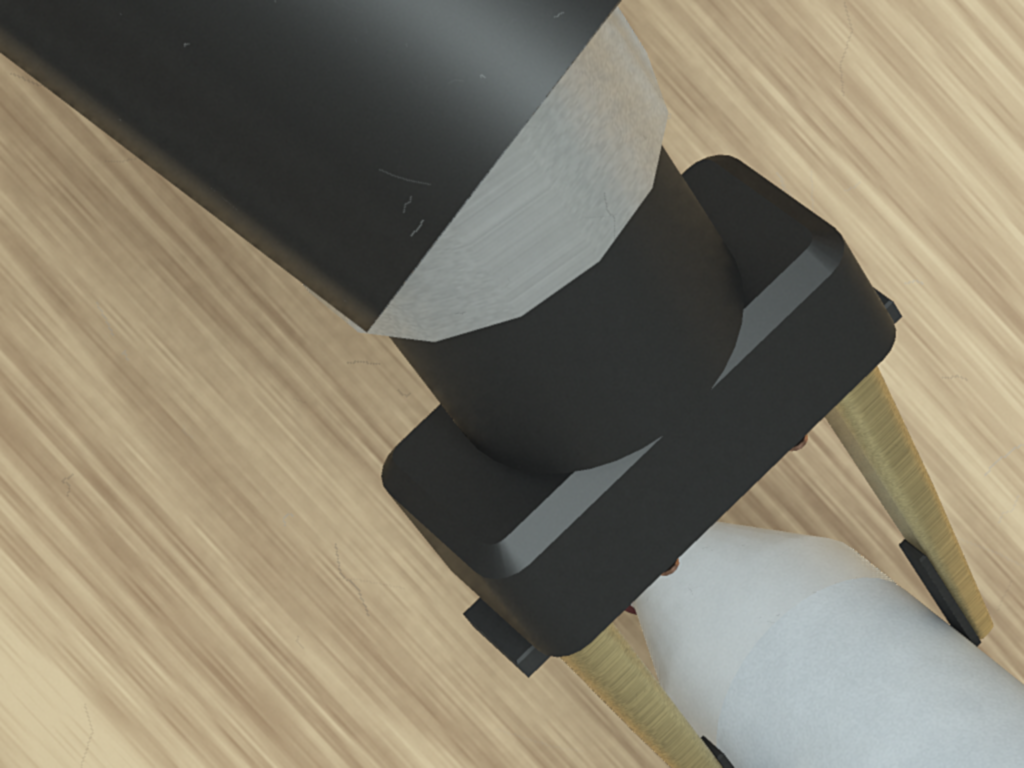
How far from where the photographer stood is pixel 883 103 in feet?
3.164

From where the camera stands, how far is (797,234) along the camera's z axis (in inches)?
27.48

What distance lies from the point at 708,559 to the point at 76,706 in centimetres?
22.1

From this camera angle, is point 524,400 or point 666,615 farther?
point 666,615

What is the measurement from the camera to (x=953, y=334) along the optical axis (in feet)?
3.175

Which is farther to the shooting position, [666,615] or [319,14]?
[666,615]

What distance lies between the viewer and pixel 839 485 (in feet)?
3.183

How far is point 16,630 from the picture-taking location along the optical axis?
97.3 cm

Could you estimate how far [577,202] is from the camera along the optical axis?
2.070 feet

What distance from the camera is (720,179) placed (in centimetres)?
71.4

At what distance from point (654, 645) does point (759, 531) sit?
34 millimetres

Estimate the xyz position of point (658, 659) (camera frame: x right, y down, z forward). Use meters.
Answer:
(0.032, 0.059, 0.824)

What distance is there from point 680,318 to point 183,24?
0.129 m

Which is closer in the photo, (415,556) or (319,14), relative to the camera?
(319,14)

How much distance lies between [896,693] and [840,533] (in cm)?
19.9

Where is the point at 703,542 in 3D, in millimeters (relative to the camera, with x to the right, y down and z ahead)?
(42, 34, 830)

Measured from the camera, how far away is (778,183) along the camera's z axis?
966 millimetres
